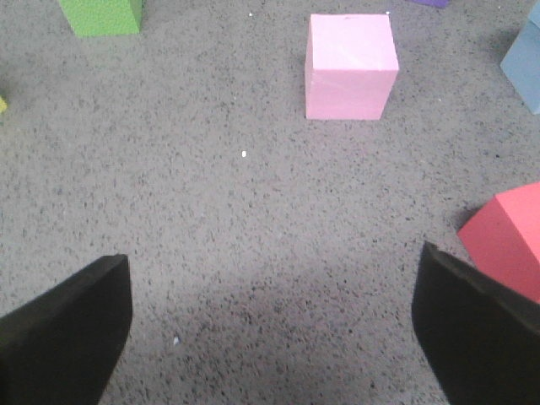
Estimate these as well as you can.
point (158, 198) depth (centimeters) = 31.4
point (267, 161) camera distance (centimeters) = 33.2
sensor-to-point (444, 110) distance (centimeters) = 35.7
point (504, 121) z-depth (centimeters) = 35.1
